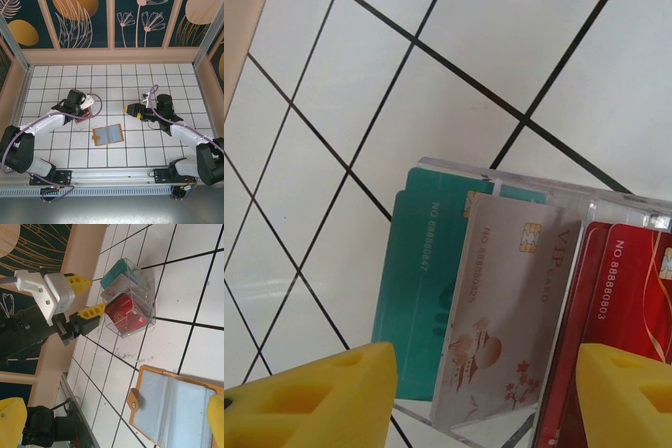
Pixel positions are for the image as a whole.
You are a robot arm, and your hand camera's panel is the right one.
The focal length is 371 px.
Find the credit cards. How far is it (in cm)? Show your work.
Position in the image: (506, 309)
Edges: (485, 418), (528, 201)
Size in pixels = sqrt((528 - 485)**2 + (418 - 201)**2) = 221 px
True size ~ 8.1 cm
Depth = focal length * true size / size in pixels = 371 * 8.1 / 221 = 13.6 cm
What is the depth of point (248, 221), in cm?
34.6
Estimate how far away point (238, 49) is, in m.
0.358
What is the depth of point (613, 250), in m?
0.117
